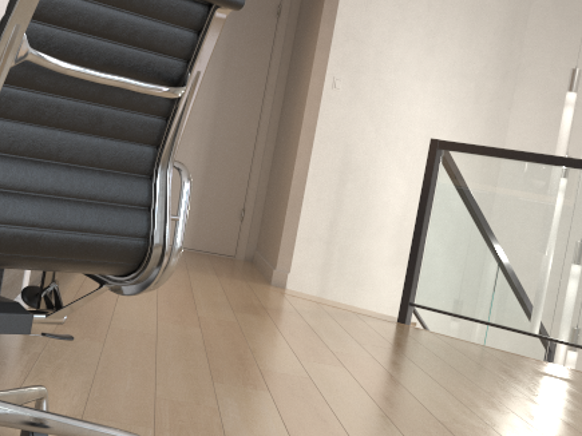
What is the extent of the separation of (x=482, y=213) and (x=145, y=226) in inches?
164

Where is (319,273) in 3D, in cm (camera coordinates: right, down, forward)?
(17, 34, 738)

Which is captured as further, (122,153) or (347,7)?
(347,7)

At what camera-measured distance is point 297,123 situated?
7445 millimetres

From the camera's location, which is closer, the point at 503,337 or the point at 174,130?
the point at 174,130

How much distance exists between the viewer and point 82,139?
2084mm

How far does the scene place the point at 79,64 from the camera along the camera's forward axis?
201 cm

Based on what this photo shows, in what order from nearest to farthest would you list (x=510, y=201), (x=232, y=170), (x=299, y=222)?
(x=510, y=201) < (x=299, y=222) < (x=232, y=170)

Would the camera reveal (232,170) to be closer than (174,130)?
No

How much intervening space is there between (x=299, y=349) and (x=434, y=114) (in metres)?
3.70

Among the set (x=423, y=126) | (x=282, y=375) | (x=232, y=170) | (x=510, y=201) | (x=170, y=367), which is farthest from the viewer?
(x=232, y=170)

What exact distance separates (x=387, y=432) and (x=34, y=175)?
1729 mm

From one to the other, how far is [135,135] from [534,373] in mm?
3568

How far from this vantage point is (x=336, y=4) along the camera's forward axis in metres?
7.10

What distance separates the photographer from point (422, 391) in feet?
14.1

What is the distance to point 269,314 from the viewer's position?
5.70 meters

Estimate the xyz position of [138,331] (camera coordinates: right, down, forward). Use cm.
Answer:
(-57, 42, 443)

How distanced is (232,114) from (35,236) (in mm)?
6672

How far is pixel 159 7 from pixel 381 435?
1.71 metres

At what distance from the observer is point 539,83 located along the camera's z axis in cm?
889

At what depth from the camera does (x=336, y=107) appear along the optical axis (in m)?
7.24

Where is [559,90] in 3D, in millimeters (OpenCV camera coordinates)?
(1976, -945, 8907)

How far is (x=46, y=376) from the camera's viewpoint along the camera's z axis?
329cm
